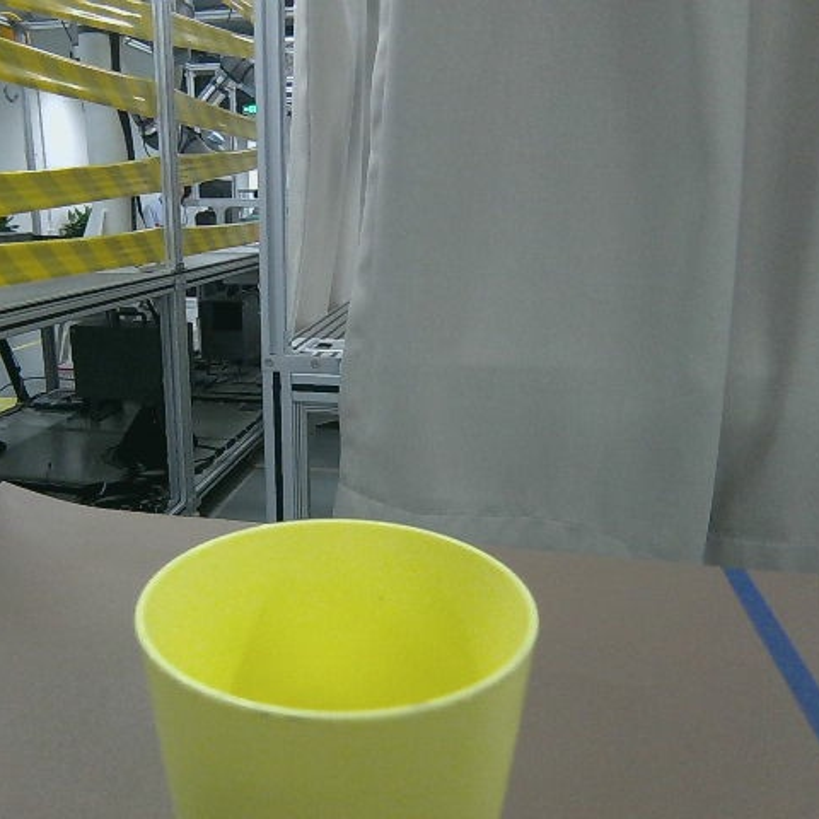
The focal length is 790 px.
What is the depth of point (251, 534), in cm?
18.6
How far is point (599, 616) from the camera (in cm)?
33.3
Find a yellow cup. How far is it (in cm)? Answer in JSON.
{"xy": [336, 664], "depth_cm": 19.6}
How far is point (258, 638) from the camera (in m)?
0.19
